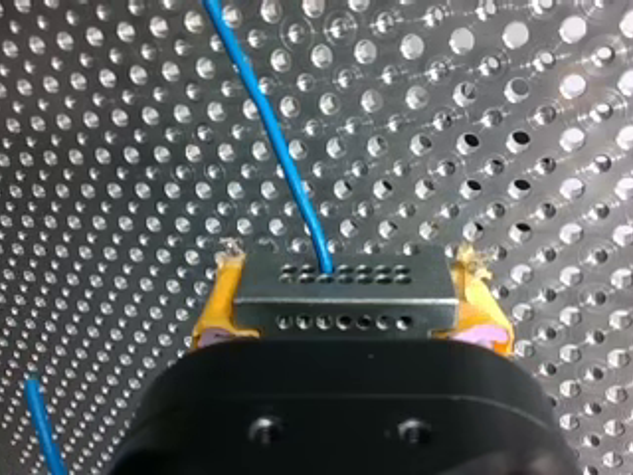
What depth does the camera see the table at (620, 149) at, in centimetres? 22cm
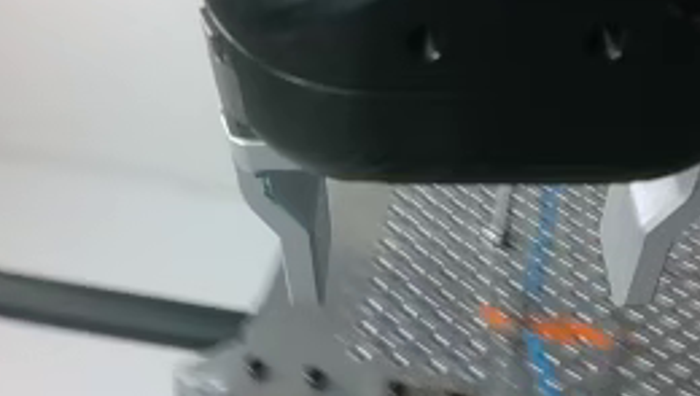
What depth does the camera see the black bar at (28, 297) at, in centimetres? 50cm
